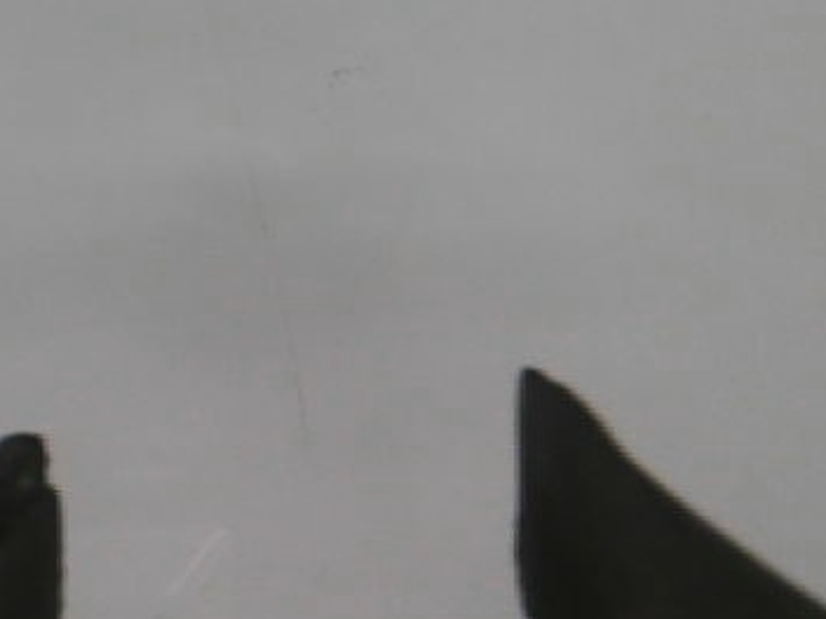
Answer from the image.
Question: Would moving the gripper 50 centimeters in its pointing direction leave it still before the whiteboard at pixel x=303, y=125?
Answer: no

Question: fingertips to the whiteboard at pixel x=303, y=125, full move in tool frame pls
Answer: right 0.4 centimeters, down 2.5 centimeters and forward 21.2 centimeters

